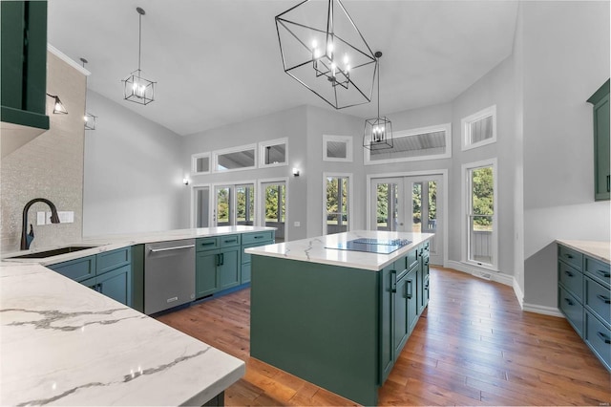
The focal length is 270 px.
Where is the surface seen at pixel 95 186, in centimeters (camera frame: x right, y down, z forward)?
(-497, -40, 648)

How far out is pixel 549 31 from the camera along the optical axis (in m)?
3.21

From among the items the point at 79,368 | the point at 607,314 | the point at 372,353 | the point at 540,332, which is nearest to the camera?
the point at 79,368

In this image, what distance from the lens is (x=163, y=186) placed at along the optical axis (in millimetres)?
8070

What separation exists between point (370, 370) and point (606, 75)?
3.94 m

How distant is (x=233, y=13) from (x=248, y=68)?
1.14 meters

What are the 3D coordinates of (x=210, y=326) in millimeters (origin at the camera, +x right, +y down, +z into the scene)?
(-1013, 1308, 2912)

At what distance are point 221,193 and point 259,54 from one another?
4.17 m

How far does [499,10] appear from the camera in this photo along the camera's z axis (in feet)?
11.9

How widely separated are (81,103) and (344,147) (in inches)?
198

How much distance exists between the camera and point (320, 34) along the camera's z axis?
4.25 m

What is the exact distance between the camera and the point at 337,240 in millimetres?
2814

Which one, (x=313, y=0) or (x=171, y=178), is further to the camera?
(x=171, y=178)

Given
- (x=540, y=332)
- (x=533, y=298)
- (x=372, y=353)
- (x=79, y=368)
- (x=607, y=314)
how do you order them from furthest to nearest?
(x=533, y=298)
(x=540, y=332)
(x=607, y=314)
(x=372, y=353)
(x=79, y=368)

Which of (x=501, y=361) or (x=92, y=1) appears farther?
(x=92, y=1)

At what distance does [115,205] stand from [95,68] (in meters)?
3.12

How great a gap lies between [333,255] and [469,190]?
461 centimetres

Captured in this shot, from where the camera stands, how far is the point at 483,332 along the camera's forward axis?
2.79m

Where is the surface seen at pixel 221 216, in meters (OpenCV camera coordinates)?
(-2.40, 0.37, 7.84)

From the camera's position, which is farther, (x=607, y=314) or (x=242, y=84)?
(x=242, y=84)

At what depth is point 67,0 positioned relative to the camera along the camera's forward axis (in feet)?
14.0

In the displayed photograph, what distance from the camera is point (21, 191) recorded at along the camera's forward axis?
2316mm

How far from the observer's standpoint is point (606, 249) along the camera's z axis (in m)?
2.36
